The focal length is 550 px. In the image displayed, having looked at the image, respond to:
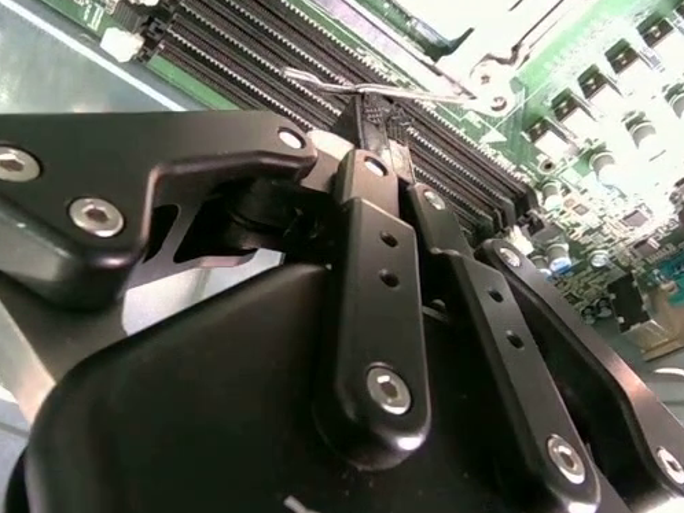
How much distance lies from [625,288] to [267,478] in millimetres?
205

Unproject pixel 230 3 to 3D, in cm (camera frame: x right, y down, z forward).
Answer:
(-3.3, -7.5, 16.0)

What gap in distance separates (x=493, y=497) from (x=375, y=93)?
12.7 centimetres

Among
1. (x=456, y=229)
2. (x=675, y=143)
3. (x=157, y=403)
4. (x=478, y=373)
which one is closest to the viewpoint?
(x=157, y=403)

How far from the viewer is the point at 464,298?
10.2 centimetres

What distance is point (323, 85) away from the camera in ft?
0.578

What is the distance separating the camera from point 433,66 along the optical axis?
168mm

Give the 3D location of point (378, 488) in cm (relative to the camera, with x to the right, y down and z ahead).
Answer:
(0.4, 2.9, 6.7)

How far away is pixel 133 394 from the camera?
60mm

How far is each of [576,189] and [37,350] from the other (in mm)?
185

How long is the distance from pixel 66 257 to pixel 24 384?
0.057 ft

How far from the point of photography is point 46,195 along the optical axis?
0.072m

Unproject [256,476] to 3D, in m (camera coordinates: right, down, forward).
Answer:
(-0.010, 0.025, 0.060)

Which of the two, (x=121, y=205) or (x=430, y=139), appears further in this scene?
(x=430, y=139)

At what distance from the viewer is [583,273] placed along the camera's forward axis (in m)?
0.229

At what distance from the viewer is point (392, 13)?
0.158 metres

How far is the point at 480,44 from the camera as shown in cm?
15.9

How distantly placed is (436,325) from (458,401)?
0.018m

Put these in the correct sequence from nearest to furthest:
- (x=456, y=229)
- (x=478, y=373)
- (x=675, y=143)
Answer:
(x=478, y=373) → (x=456, y=229) → (x=675, y=143)

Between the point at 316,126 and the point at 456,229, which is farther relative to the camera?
the point at 316,126

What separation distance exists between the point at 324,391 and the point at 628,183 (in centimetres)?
16.9

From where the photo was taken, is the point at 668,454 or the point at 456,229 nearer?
the point at 668,454

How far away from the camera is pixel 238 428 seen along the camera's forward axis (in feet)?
0.209
